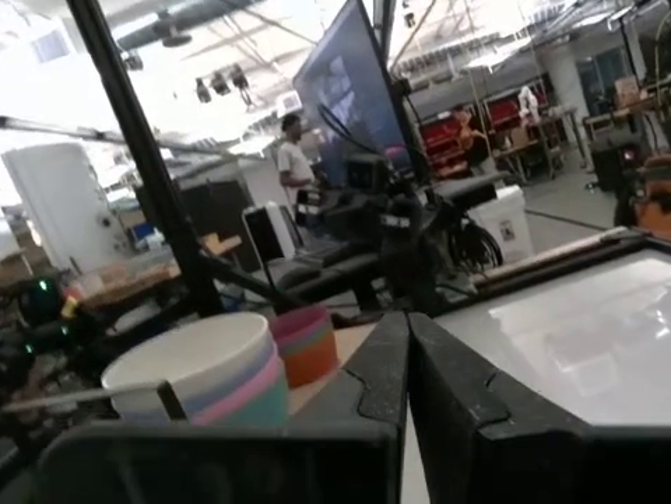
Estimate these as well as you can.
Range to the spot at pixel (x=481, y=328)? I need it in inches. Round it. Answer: 25 inches
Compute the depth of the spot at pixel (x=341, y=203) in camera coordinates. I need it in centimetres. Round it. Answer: 60 centimetres
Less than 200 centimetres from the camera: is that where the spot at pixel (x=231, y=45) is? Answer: nope
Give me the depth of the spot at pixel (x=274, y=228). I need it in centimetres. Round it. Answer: 190 centimetres
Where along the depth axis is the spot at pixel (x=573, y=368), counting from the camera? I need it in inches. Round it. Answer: 18 inches
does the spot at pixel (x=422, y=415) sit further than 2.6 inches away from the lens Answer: yep
